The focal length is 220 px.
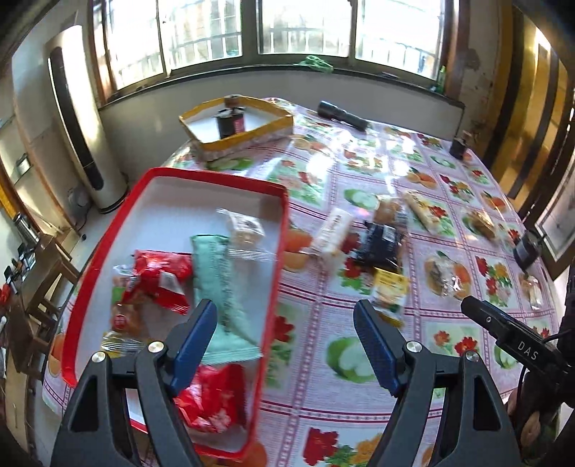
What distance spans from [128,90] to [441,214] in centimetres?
209.1

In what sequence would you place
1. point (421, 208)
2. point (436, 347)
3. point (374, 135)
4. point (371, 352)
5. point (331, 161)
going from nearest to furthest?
point (371, 352)
point (436, 347)
point (421, 208)
point (331, 161)
point (374, 135)

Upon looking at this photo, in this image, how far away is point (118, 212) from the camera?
8.36 inches

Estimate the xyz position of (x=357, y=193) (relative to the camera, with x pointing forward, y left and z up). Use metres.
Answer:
(0.349, -0.120, 0.083)

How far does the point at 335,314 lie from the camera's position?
0.223 meters

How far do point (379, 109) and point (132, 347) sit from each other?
1.447 metres

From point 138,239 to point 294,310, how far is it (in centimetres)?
19.9

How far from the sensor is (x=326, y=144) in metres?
0.432

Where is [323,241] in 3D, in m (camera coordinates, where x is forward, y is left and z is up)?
(0.260, -0.046, 0.002)

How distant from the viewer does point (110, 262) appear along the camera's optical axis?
0.196 metres

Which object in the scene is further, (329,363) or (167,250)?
(167,250)

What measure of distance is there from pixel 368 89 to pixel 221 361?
4.533 ft

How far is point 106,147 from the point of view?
4.037ft

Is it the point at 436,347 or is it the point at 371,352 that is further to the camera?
the point at 436,347

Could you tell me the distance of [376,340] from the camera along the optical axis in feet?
0.264

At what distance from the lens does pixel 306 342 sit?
7.98 inches

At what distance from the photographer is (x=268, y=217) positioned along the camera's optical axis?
26.8cm

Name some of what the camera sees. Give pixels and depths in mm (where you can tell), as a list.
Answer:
- dark packet (382, 244): 256 mm
- red-rimmed tray (215, 177): 268 mm
- white tower fan (75, 119)
- green packet (219, 276): 193 mm
- yellow-rimmed box (237, 125): 380 mm
- yellow packet (388, 289): 224 mm
